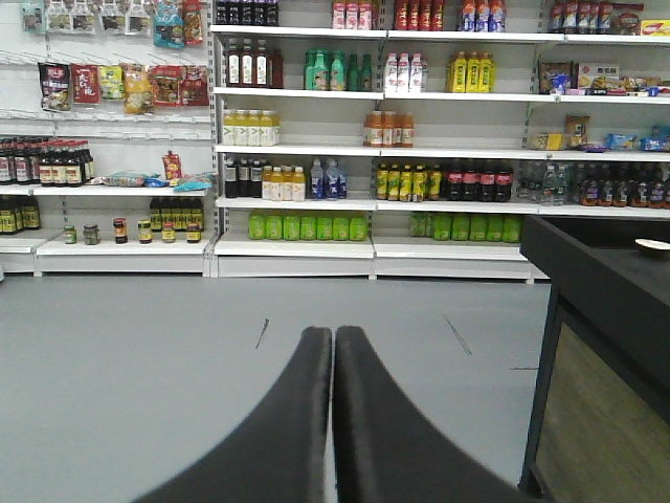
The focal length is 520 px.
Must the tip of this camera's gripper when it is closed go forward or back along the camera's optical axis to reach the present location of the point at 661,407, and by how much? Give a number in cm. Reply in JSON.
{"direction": "forward", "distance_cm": 71.8}

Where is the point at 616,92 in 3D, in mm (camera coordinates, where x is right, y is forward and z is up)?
(1506, 2776, 755)

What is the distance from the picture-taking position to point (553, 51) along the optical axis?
286.7 centimetres

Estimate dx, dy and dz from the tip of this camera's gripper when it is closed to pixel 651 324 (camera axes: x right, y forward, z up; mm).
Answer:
(475, 657, -103)

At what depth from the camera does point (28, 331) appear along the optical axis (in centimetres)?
216.7

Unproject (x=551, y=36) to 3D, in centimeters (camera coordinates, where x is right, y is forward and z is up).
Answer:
(109.5, 261.6, 99.5)

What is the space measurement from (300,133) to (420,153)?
710mm

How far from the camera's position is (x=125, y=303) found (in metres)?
2.462

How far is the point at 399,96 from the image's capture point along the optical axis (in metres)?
2.683

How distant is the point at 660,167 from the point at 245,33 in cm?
235.6

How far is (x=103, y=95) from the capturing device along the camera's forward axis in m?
2.893

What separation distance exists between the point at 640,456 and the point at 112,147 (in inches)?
114.26

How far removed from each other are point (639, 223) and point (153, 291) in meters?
2.149

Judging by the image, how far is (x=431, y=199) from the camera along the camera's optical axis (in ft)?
9.631

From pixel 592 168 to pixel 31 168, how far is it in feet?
10.001

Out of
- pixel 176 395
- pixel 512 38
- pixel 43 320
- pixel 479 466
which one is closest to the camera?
pixel 479 466

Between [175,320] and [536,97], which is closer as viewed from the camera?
[175,320]

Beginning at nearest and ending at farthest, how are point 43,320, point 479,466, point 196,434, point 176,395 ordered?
point 479,466 < point 196,434 < point 176,395 < point 43,320

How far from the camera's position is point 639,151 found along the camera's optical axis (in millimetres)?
2873

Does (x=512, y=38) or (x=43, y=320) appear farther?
(x=512, y=38)

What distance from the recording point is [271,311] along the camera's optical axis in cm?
241.9

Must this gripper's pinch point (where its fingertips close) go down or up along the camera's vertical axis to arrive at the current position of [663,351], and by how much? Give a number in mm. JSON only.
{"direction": "down", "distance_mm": 137}

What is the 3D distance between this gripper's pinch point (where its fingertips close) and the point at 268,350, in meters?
2.000

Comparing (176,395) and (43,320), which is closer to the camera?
(176,395)

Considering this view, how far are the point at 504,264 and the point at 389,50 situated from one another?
1326 mm

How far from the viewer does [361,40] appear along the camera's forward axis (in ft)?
9.196

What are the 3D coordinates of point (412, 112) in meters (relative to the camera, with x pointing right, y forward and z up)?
(0.461, 2.973, 0.700)
